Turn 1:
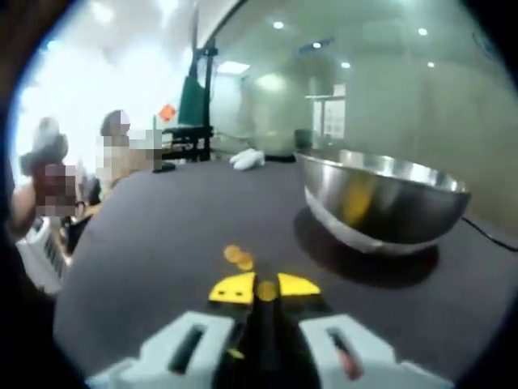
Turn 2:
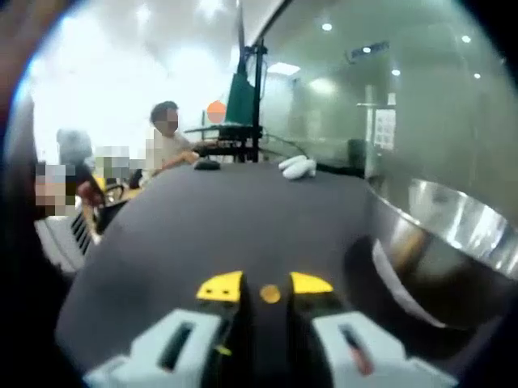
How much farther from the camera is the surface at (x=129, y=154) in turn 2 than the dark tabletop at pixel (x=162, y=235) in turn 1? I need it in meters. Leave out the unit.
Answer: 2.221
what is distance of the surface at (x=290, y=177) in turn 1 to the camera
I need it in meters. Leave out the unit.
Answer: 0.456
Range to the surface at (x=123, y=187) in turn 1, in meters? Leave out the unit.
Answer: 0.361
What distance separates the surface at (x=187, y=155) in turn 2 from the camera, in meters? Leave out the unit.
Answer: 1.202
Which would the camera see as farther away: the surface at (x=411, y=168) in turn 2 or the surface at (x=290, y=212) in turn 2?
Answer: surface at (x=411, y=168) in turn 2
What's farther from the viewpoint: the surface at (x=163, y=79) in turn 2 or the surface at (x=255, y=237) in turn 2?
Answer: surface at (x=163, y=79) in turn 2
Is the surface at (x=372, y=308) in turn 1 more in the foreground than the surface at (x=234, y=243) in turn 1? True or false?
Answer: True
